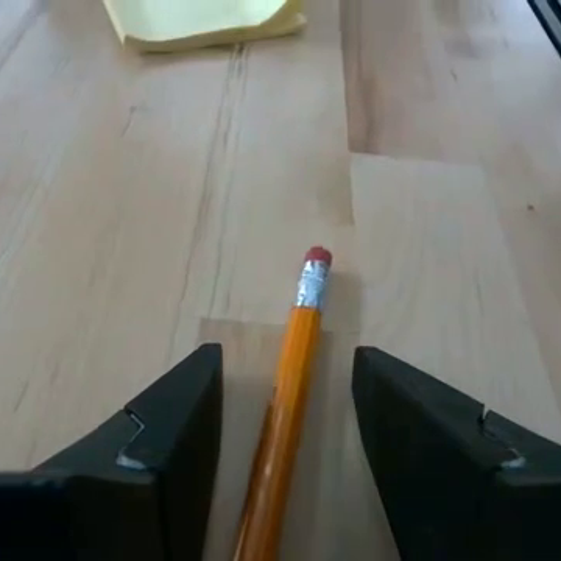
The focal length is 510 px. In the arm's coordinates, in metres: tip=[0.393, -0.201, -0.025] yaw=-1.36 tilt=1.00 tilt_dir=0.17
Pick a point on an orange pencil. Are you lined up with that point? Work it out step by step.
Orange pencil: at (298, 320)
Where the gripper would land, going straight down: (297, 372)
Gap right in the image ≈ 0.001 m
Gap up in the image ≈ 0.012 m
Image right, in the arm's axes = (cos(yaw), sin(yaw)) = (cos(-1.36), sin(-1.36)) = (0.209, -0.978)
Image up, in the arm's axes = (-sin(yaw), cos(yaw)) = (0.978, 0.209)
Move = gap right * image right + gap up * image up = 0.001 * (0.209, -0.978) + 0.012 * (0.978, 0.209) = (0.012, 0.002) m
Goal = tip + move = (0.393, -0.201) + (0.012, 0.002) = (0.405, -0.199) m
Distance to move = sqrt(0.012^2 + 0.002^2) = 0.012 m
Lined up (within 0.02 m)? 0.012 < 0.02, so yes
